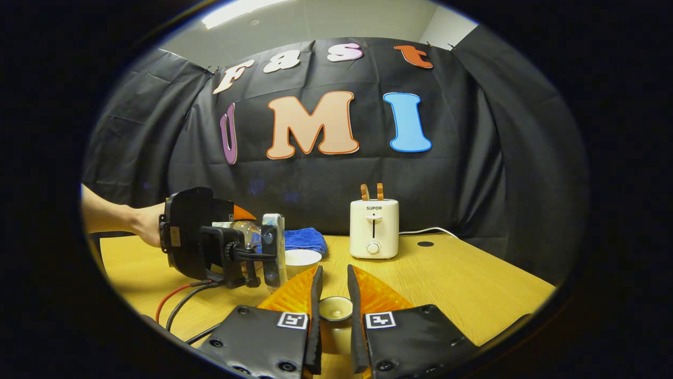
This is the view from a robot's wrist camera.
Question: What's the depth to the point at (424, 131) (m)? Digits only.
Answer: 0.578

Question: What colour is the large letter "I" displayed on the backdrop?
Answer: The large letter "I" is blue.

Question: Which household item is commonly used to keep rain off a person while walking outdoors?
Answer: An umbrella

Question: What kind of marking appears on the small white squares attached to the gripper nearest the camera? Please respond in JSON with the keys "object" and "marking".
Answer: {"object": "small white squares on the gripper", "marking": "black blocky fiducial-style pattern"}

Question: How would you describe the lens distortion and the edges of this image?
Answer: Fisheye distortion with dark, rounded edges

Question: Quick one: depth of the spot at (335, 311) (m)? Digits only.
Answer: 0.091

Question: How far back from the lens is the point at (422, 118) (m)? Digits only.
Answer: 0.578

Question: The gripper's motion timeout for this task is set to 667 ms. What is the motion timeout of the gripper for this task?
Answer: 667 ms

